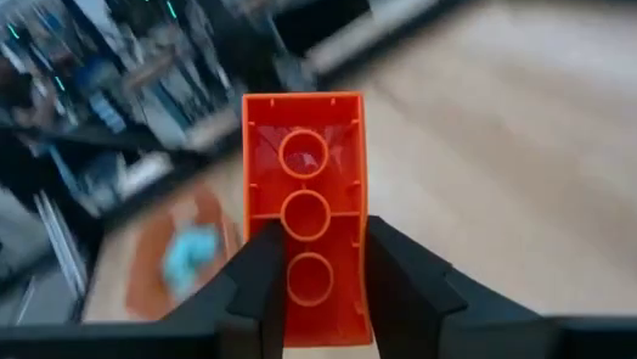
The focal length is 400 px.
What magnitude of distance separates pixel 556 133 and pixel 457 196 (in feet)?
0.328

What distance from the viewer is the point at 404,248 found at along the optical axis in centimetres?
8.4

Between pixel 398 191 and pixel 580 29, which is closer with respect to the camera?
pixel 398 191

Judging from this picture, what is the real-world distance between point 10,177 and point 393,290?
0.630 meters

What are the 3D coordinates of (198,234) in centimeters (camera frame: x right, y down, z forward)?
(-13.3, 6.0, 42.8)

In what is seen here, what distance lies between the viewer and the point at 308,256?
0.313 feet

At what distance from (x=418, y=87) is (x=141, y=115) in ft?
5.475

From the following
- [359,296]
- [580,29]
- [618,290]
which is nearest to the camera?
[359,296]

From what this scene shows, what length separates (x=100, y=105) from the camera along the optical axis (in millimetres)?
1738

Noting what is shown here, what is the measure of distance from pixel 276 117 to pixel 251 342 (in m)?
0.067

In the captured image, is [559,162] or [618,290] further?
[559,162]

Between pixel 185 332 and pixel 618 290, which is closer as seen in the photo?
pixel 185 332

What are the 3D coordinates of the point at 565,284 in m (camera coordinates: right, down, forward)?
(0.153, 0.065, 0.255)

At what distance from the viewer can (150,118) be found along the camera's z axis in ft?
6.139

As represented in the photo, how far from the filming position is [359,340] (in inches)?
3.91

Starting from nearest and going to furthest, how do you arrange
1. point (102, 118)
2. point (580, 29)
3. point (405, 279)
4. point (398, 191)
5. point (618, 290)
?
point (405, 279)
point (618, 290)
point (398, 191)
point (580, 29)
point (102, 118)

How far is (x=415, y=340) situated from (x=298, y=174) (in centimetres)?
5.1

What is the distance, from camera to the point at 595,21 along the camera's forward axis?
0.438 meters

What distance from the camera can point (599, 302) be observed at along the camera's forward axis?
0.239 meters

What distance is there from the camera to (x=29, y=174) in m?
0.529

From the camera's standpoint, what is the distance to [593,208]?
284mm

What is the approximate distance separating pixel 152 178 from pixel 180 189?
3.02 inches

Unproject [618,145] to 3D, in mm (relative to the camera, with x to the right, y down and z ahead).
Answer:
(227, -26, 312)
